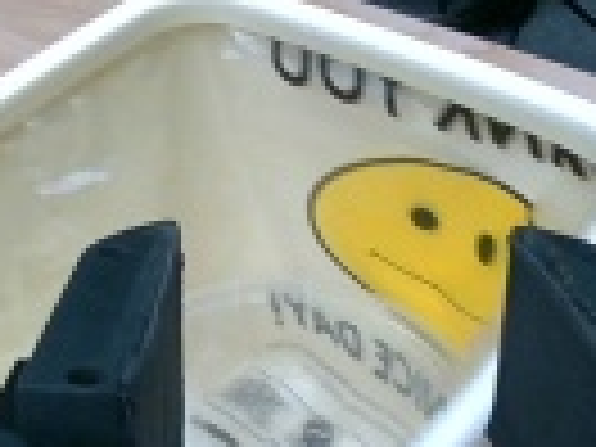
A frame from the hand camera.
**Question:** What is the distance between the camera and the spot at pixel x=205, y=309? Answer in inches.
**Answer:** The range from the camera to the spot at pixel x=205, y=309 is 13.2 inches.

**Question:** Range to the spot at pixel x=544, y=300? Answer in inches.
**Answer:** Along the camera's viewing axis, the spot at pixel x=544, y=300 is 3.7 inches out.

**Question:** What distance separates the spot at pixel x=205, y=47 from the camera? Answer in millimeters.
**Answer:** Measured from the camera, the spot at pixel x=205, y=47 is 282 millimeters away.

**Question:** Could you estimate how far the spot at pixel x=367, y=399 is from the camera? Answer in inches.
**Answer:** Along the camera's viewing axis, the spot at pixel x=367, y=399 is 13.0 inches out.

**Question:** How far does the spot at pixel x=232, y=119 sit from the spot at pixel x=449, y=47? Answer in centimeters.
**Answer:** A straight line from the spot at pixel x=449, y=47 to the spot at pixel x=232, y=119 would be 25.4 centimeters long.

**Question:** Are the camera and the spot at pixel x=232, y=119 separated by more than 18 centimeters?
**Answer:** yep

